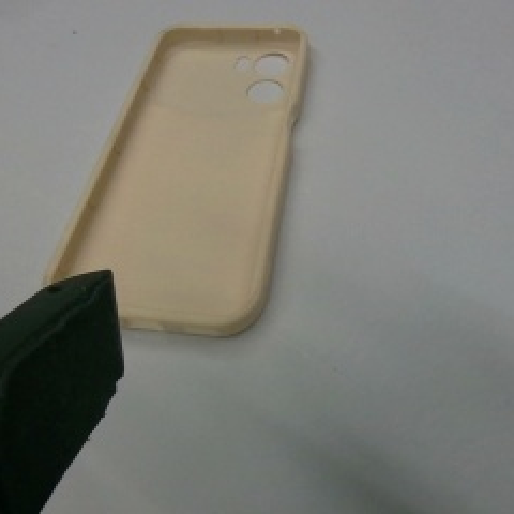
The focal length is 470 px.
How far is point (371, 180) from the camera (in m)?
0.195
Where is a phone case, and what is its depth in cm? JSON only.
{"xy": [172, 225], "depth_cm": 18.8}
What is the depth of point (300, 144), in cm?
20.8
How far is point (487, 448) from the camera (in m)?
0.137
